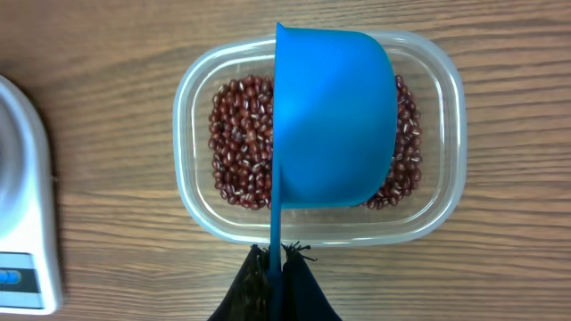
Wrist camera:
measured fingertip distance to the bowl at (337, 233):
3 inches
